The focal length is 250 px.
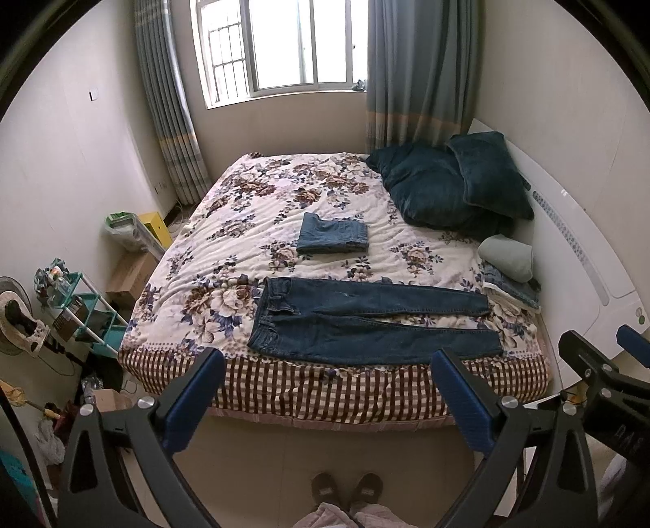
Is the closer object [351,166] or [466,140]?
[466,140]

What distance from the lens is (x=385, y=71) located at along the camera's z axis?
140.8 centimetres

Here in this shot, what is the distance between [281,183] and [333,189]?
354 millimetres

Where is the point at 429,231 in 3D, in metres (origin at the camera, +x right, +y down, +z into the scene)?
(0.531, -0.167, 1.185)

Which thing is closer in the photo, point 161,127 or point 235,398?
point 235,398

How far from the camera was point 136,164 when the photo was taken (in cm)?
164.6

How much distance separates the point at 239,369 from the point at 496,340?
36.95 inches

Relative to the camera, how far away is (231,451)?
90.0 cm

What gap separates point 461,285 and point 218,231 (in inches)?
47.86

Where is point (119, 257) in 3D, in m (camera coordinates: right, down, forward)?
(-1.672, -0.078, 1.521)

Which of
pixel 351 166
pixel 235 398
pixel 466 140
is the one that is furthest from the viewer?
pixel 351 166

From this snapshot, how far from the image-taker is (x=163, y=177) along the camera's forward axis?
6.752ft

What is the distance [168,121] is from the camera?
1.676m

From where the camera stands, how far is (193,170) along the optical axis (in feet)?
6.909

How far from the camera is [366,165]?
1663 mm

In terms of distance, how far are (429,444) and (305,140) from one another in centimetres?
237.0

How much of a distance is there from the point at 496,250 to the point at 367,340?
73.1 centimetres

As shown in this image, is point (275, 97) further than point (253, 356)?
Yes

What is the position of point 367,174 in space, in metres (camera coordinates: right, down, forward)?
(0.283, -0.597, 1.579)

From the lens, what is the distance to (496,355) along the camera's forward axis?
2.336 ft

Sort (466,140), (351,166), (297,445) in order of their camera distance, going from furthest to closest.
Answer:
1. (351,166)
2. (466,140)
3. (297,445)

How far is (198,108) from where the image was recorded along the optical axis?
1.775 m

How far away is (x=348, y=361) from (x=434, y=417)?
1.135 feet
